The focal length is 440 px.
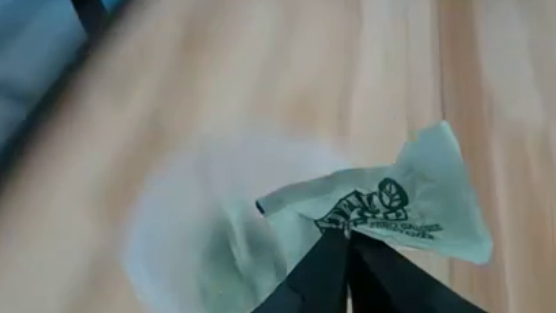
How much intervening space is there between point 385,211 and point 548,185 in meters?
0.241

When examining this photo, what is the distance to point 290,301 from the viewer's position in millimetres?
68

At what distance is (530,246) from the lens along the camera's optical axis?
0.260m

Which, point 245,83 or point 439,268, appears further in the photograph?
point 245,83

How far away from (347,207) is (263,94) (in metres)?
0.276

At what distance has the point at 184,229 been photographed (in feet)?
0.973

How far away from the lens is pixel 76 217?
31.3 centimetres

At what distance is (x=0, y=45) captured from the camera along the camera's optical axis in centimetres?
199.4

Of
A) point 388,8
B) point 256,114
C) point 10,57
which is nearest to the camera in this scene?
point 256,114

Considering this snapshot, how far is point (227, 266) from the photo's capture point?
0.887ft

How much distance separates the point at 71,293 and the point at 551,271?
0.291 m

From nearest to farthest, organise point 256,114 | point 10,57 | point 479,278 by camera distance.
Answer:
1. point 479,278
2. point 256,114
3. point 10,57

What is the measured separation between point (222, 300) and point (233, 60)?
232mm

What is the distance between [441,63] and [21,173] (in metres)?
0.352

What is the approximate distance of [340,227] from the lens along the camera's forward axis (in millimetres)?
105

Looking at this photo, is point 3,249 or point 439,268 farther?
point 3,249

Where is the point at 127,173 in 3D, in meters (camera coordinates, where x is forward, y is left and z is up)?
(0.335, 0.111, -0.013)

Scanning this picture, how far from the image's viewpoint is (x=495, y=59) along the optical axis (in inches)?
14.88

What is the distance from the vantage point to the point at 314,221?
0.374 feet

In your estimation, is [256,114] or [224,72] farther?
[224,72]

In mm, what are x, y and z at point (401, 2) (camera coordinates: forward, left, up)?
(450, -128, 159)

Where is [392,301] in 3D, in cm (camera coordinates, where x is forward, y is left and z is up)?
(6.8, -1.8, -2.3)

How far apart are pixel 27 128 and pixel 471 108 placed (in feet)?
1.159
